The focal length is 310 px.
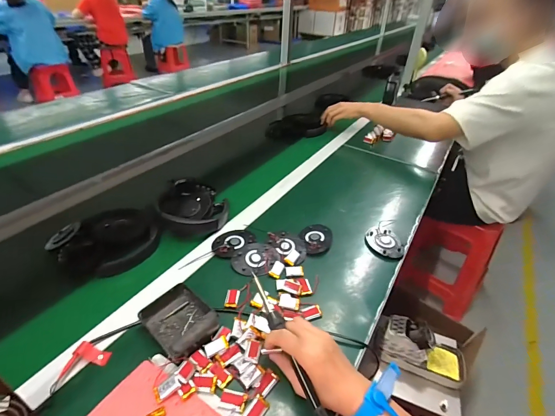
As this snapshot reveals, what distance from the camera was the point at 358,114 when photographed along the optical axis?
1.044 m

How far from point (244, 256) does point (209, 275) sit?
2.87 inches

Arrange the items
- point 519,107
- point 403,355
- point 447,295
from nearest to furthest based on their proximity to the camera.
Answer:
point 403,355 < point 519,107 < point 447,295

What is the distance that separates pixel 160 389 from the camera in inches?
14.47

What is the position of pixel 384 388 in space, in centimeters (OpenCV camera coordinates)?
(12.4, 20.9, 35.6)

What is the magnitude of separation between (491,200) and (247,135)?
1.377 m

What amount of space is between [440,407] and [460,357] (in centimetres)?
10.3

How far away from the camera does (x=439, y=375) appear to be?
0.552 m

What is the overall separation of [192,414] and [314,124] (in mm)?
943

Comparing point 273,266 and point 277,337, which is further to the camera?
point 273,266

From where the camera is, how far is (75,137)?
100.9 centimetres

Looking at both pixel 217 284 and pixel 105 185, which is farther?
pixel 105 185

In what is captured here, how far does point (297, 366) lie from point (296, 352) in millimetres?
17

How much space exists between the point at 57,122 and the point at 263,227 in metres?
1.037

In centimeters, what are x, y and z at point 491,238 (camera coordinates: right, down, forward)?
(85.4, 12.3, 122.5)

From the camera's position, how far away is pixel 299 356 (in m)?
0.361

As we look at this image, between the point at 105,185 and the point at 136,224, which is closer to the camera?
the point at 136,224

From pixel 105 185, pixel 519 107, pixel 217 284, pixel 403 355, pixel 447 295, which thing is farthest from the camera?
pixel 447 295

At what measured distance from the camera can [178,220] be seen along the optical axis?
1.921 feet

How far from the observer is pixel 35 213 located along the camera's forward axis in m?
0.668

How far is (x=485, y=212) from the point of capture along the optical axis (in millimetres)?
1125

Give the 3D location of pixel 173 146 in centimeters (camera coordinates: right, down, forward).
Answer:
(-30.7, -18.3, 90.5)

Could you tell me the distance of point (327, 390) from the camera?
0.353m
